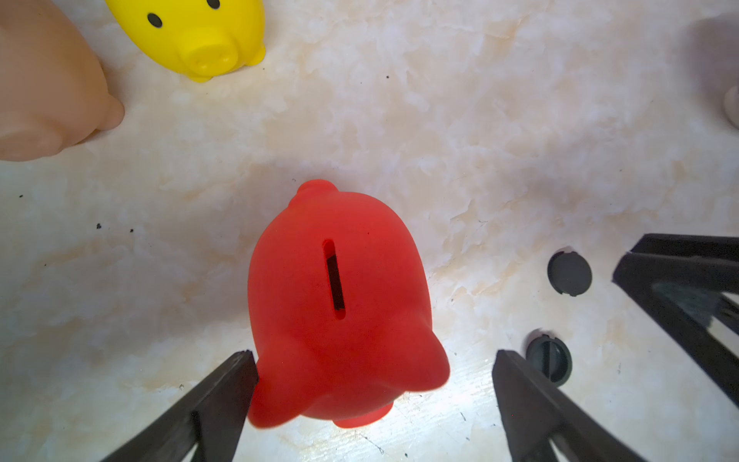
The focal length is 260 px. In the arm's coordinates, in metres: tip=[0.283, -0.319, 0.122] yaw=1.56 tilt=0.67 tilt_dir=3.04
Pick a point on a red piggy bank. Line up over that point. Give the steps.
Red piggy bank: pixel (339, 303)
Spot straight below the gripper: (371, 366)
Gap right in the image ~ -0.012 m
Gap up in the image ~ 0.020 m
Image right, in the arm's axes = (cos(yaw), sin(yaw)) = (cos(1.56), sin(1.56)) = (0.011, 1.000)
Image up, in the arm's axes = (-sin(yaw), cos(yaw)) = (-1.000, 0.011)
Move = gap right * image right + gap up * image up = -0.012 * (0.011, 1.000) + 0.020 * (-1.000, 0.011) = (-0.020, -0.012) m
New position = tip + move = (0.283, -0.319) + (-0.020, -0.012) = (0.263, -0.331) m
Length of the move = sqrt((-0.020)**2 + (-0.012)**2) = 0.023 m
Already lined up (within 0.02 m)? 0.023 >= 0.02, so no
